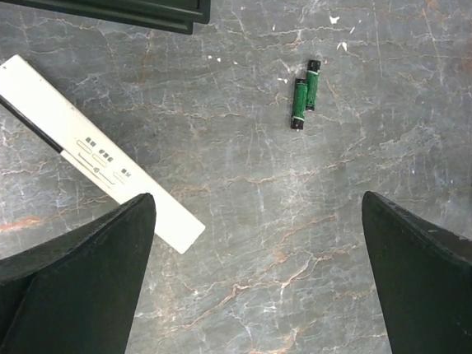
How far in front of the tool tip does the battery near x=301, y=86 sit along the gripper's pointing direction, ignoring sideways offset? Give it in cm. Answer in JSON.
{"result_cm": 15.3}
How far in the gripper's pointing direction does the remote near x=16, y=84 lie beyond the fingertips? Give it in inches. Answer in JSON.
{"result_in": 2.7}
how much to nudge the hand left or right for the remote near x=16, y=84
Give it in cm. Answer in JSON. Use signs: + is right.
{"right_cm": -12.7}
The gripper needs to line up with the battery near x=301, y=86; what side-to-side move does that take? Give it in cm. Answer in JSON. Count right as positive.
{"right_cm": 3.5}
